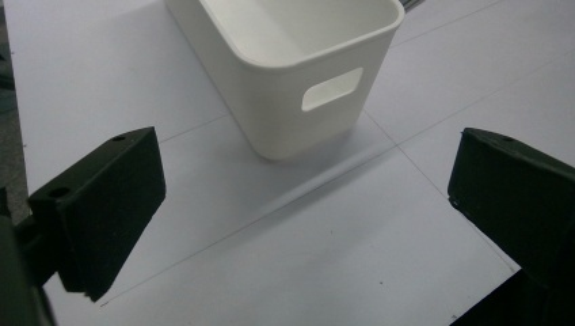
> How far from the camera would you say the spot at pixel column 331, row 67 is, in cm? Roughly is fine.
About 15 centimeters.
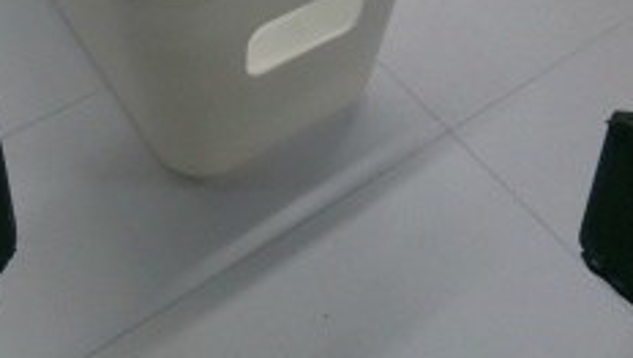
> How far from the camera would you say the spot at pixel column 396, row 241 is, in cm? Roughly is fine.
About 21 centimeters.
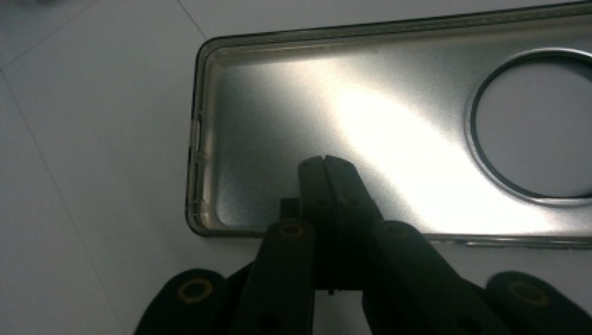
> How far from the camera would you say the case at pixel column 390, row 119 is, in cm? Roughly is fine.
About 12 centimeters.
